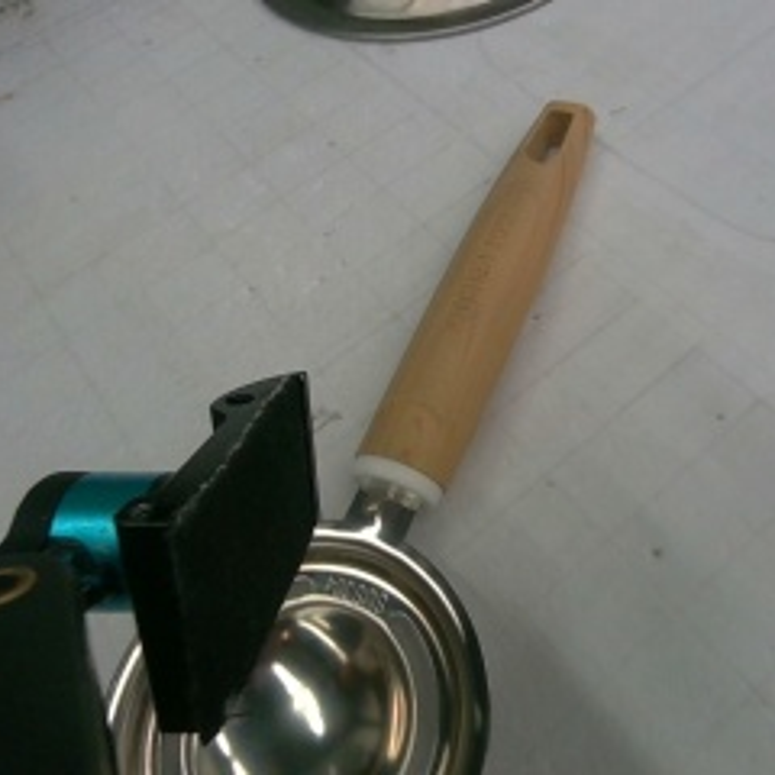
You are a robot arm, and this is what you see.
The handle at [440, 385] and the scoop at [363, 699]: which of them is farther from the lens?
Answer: The handle.
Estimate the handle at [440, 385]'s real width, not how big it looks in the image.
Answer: 2.0 centimetres.
